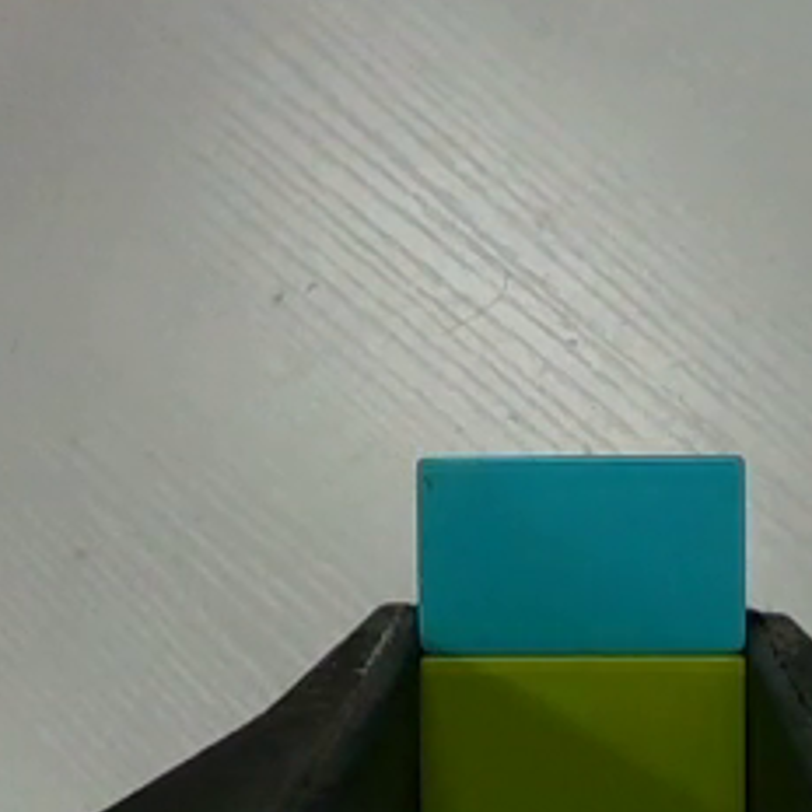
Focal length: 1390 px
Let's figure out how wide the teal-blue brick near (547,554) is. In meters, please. 0.018m
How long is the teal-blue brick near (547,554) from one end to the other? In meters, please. 0.031m
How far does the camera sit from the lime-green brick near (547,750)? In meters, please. 0.132m
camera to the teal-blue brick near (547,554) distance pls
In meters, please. 0.133m
